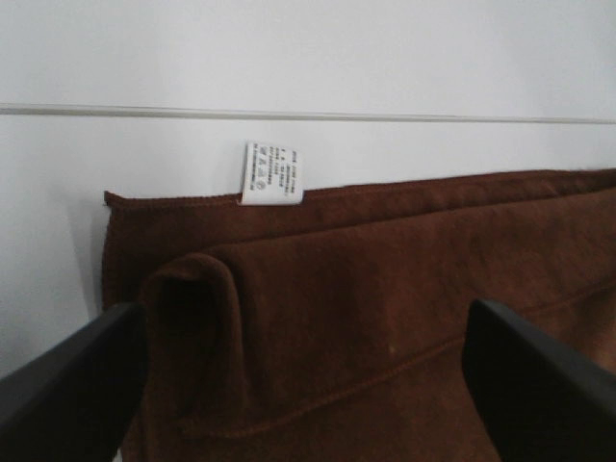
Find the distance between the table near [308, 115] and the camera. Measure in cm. 24.0 centimetres
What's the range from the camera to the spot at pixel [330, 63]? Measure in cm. 25.8 centimetres
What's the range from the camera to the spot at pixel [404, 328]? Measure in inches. 8.7 inches
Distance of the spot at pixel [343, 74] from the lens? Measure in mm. 259 millimetres
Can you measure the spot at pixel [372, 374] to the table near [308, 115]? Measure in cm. 12.6 centimetres
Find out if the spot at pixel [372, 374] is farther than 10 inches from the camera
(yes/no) No
